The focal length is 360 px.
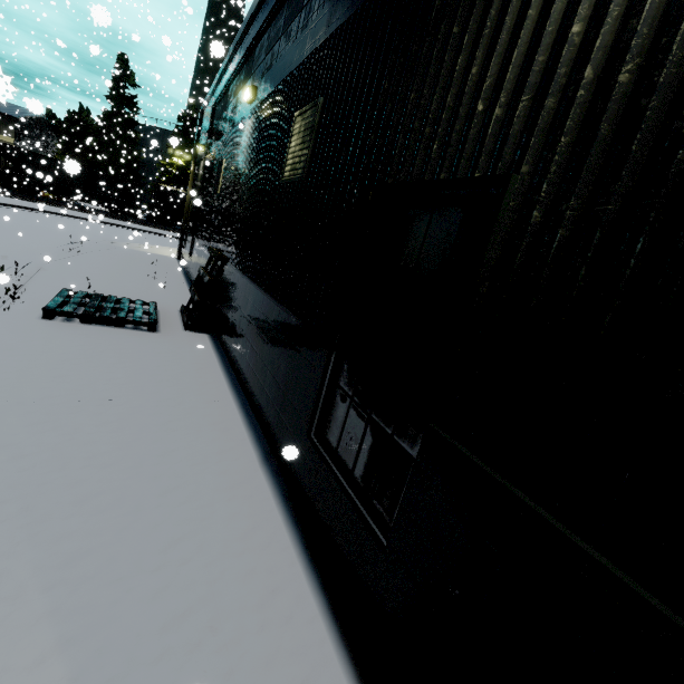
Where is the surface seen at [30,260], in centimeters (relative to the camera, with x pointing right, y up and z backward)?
(-1018, 268, -1168)

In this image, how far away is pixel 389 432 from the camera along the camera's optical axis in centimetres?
284

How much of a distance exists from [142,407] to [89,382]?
0.99 m

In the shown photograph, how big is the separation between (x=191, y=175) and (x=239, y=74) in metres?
9.01

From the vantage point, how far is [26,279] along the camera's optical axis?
8824 millimetres

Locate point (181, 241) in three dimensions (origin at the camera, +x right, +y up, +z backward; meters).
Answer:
(-8.79, 5.53, -19.52)

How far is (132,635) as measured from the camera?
89.6 inches

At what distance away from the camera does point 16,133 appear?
3985 centimetres

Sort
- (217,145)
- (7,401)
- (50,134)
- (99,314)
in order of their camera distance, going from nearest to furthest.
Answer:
(7,401), (99,314), (217,145), (50,134)

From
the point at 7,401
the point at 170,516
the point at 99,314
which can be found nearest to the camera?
the point at 170,516

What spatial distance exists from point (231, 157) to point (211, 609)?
10.1 metres

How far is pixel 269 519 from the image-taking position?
11.5ft

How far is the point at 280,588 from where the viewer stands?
2.85 meters

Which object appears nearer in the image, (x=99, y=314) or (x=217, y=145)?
(x=99, y=314)

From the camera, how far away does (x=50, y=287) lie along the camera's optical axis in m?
8.83

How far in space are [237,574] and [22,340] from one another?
5.45 metres

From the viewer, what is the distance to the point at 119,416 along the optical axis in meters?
4.44

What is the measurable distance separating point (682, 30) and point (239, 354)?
6217 millimetres

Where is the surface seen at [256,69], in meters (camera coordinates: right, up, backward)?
(-2.16, 6.90, -8.92)

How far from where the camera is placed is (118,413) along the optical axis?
4505mm

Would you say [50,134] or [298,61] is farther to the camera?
[50,134]

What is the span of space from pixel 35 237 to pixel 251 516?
64.1ft

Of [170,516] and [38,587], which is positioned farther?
[170,516]
